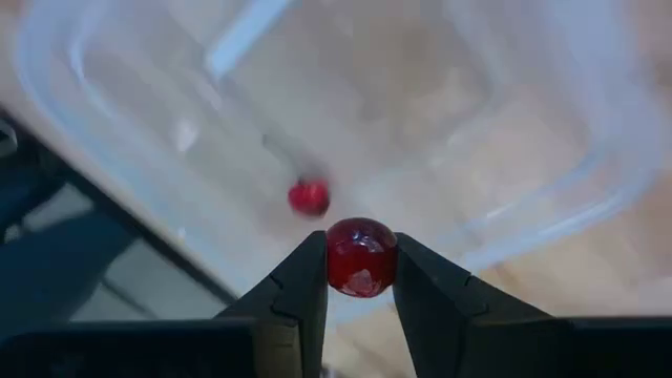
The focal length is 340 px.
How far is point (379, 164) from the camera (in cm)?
19.4
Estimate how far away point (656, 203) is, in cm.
17.7
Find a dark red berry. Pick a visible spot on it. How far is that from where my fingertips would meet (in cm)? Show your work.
Where the fingertips would meet: at (368, 248), depth ≈ 10.9 cm
Dark red berry: at (361, 255), depth ≈ 9.6 cm
Forward = object depth - fingertip depth = 9.6 - 10.9 = -1.3 cm
Right of the fingertips ≈ -0.3 cm
Down from the fingertips ≈ 0.0 cm
Straight-line distance = √(forward² + right² + down²) = √((-1.3)² + (-0.3)² + 0.0²) = 1.3 cm
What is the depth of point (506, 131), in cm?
17.2
